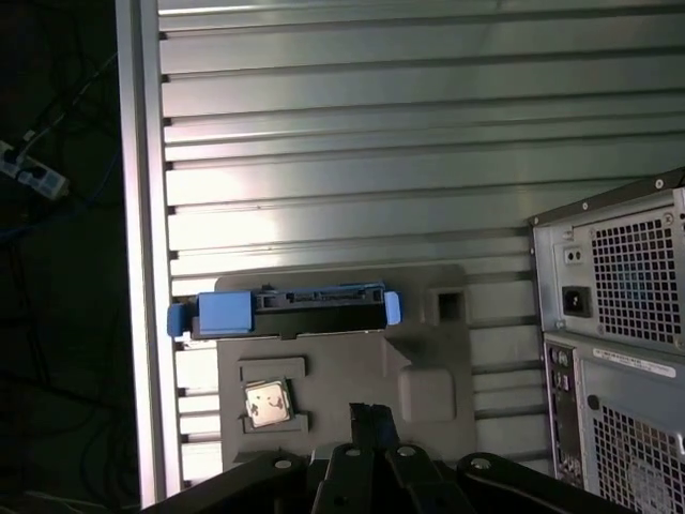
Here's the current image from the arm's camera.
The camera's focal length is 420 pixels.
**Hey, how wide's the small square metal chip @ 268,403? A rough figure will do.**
About 0.04 metres, judging by the image.

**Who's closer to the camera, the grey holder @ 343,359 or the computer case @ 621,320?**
The computer case is the nearer one.

